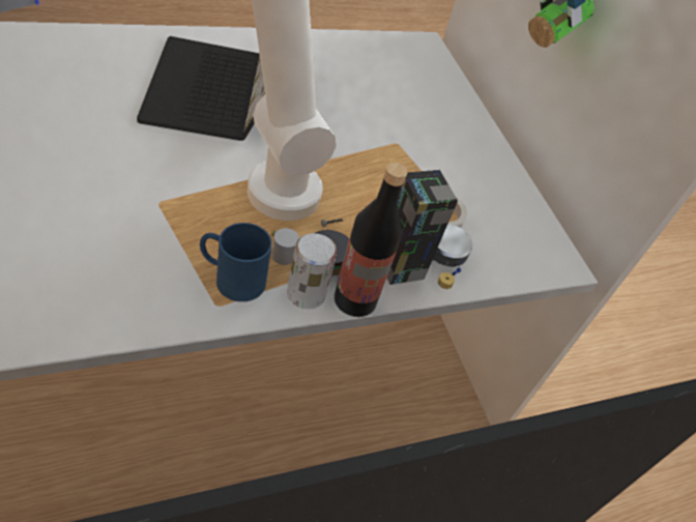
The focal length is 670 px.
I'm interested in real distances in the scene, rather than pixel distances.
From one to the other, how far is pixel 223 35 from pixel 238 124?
0.34 meters

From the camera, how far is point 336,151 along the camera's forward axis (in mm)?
1400

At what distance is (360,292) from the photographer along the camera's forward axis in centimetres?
108.0

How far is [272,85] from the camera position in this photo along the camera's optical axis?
3.431 feet

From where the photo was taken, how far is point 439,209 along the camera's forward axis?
1065 mm

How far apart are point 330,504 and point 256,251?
18.01 inches

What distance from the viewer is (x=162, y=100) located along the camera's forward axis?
4.532 ft

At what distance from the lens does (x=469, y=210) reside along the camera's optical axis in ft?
4.46

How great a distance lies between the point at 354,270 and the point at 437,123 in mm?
617

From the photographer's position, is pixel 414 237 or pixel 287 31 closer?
pixel 287 31

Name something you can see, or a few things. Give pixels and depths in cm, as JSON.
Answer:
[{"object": "can", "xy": [454, 248], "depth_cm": 123.1}, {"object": "laptop", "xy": [203, 89], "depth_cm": 142.9}, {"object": "jar", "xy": [555, 22], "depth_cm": 122.8}, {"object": "mug", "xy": [238, 272], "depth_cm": 105.1}]

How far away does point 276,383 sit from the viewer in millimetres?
1785

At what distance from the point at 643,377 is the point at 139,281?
1.59 meters

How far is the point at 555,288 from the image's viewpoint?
1.26 meters

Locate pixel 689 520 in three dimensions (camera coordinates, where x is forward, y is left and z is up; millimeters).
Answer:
(1738, -909, -692)

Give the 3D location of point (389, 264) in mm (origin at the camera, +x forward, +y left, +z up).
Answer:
(1050, -66, -6)

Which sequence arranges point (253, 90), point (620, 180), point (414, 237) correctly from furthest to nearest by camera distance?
point (253, 90), point (620, 180), point (414, 237)

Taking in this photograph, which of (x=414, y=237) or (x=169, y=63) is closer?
(x=414, y=237)
